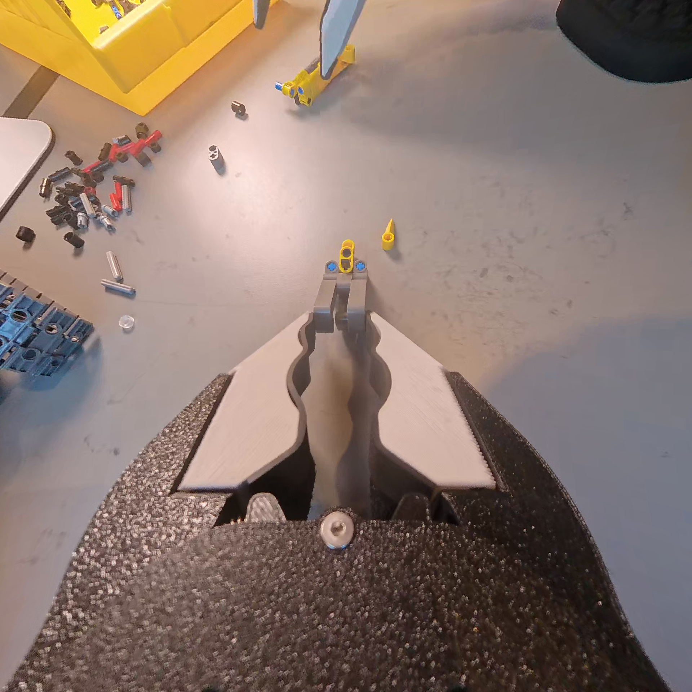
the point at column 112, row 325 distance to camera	18.4 cm.
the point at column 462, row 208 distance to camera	18.6 cm.
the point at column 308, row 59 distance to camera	25.0 cm.
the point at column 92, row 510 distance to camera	14.9 cm.
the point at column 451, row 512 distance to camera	6.1 cm.
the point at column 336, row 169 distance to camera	20.8 cm.
